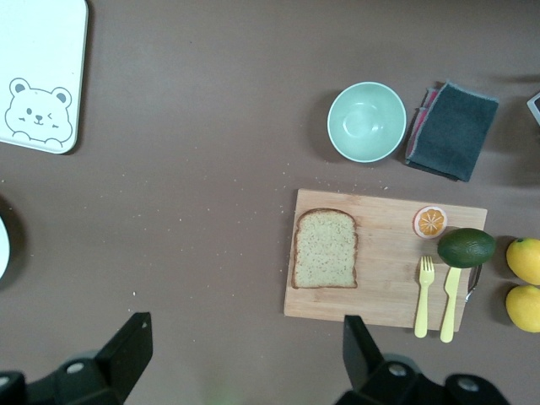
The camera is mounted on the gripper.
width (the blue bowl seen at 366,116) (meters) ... 0.117
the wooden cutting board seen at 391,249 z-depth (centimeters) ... 57.6
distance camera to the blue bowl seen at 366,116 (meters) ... 0.532
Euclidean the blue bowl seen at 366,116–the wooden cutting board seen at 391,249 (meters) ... 0.235
